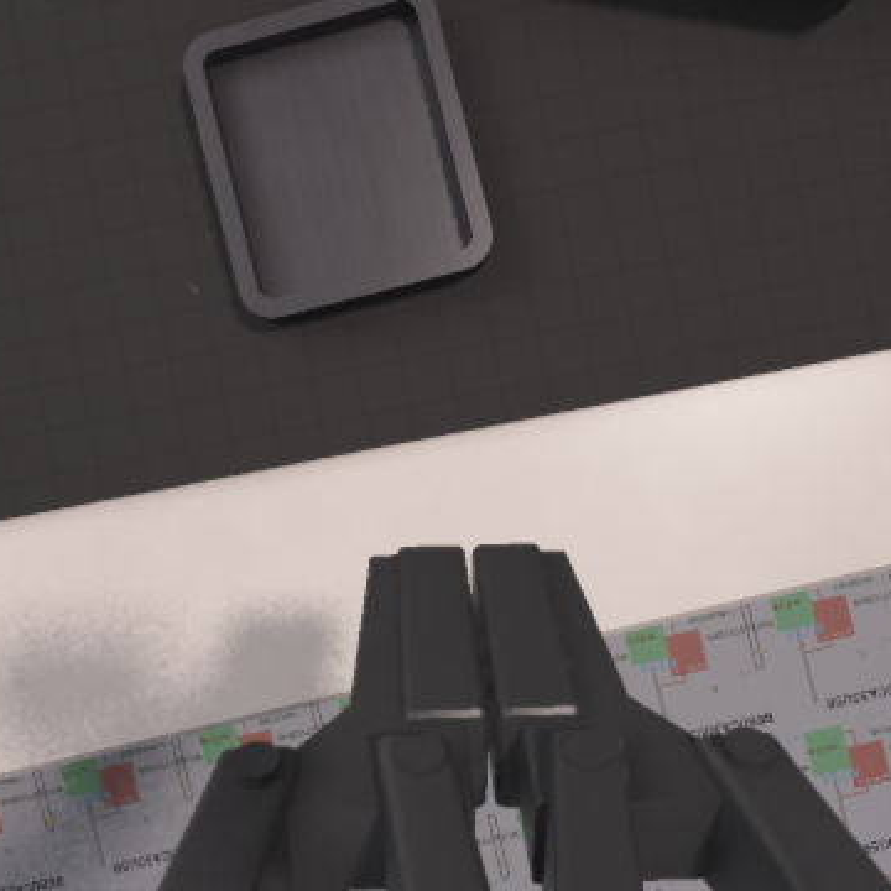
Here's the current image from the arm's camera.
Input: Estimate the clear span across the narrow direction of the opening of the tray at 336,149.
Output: About 2.2 inches.
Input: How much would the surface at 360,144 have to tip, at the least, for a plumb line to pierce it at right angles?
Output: About 0 deg.
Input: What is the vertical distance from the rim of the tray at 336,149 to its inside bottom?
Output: About 0.3 inches.
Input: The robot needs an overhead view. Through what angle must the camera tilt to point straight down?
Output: About 0 deg.
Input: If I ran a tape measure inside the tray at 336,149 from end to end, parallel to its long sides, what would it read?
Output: About 2.5 inches.
